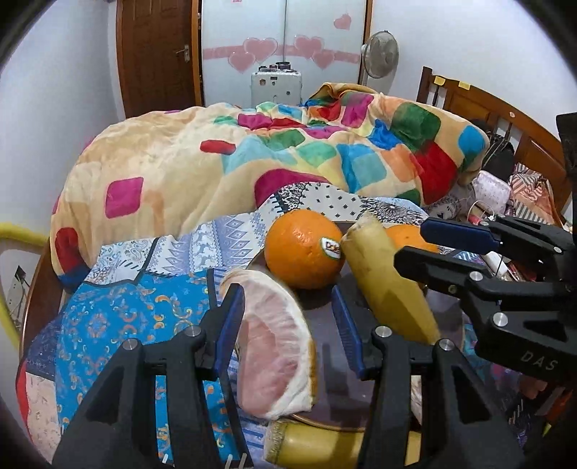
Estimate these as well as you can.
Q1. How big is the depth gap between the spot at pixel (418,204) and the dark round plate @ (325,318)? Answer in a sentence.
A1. The depth of the spot at pixel (418,204) exceeds that of the dark round plate @ (325,318) by 0.297 metres.

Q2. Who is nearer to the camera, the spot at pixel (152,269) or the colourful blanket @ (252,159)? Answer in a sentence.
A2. Depth-wise, of the spot at pixel (152,269) and the colourful blanket @ (252,159), the nearer is the spot at pixel (152,269).

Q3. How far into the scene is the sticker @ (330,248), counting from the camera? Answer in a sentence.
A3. The sticker @ (330,248) appears at a camera distance of 0.155 metres.

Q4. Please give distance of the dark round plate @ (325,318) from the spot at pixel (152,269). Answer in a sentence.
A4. The distance separating the dark round plate @ (325,318) and the spot at pixel (152,269) is roughly 0.239 metres.

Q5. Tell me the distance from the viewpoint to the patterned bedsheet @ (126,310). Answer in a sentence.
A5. The patterned bedsheet @ (126,310) appears at a camera distance of 0.157 metres.

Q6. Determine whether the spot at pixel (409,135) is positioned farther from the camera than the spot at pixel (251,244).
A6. Yes.

